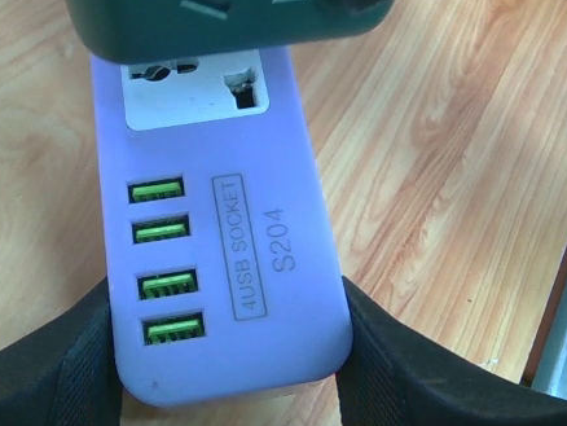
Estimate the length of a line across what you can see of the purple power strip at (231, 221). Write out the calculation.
Physical size ~ 4.8 cm
Edge pixels: (105, 234), (326, 213)
Size in pixels = sqrt((326 - 105)**2 + (234 - 213)**2) = 222 px
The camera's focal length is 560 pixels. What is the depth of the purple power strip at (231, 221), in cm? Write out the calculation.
Depth = focal length * physical size / size in pixels = 560 * 4.8 / 222 = 12.1 cm
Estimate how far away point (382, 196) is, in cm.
19.7
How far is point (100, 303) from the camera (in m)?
0.118
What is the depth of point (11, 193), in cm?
15.1
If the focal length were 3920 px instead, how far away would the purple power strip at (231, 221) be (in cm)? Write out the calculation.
Depth = focal length * physical size / size in pixels = 3920 * 4.8 / 222 = 84.8 cm
